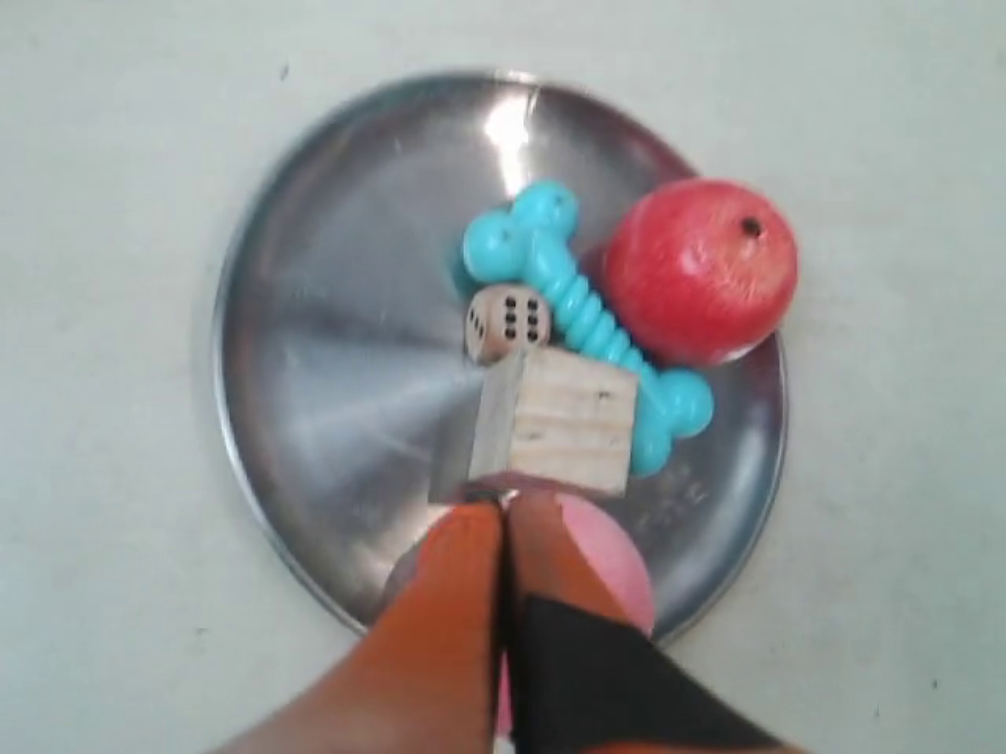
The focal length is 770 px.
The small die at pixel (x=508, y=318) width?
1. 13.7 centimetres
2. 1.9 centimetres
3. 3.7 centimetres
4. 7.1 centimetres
3
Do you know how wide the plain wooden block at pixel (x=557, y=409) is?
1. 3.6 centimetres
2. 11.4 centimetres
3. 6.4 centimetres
3
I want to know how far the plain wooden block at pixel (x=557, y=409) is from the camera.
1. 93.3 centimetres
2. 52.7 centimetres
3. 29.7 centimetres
3
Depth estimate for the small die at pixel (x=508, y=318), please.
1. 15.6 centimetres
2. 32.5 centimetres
2
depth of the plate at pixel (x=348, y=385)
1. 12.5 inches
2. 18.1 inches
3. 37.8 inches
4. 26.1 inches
1
